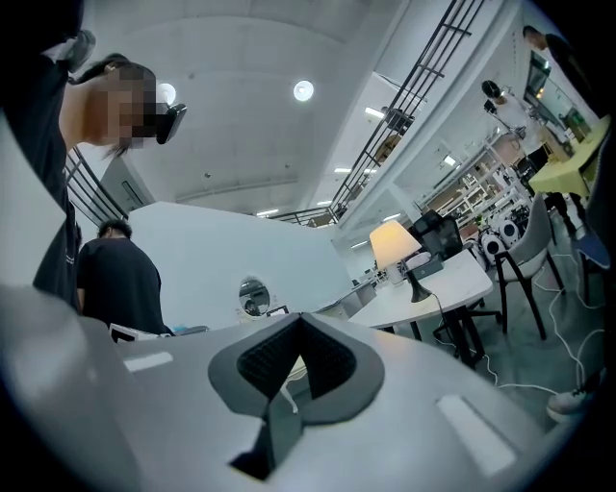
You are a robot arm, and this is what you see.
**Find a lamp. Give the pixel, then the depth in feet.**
x=395, y=247, 1.7 feet

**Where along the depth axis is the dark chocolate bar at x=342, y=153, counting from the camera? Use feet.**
no dark chocolate bar visible

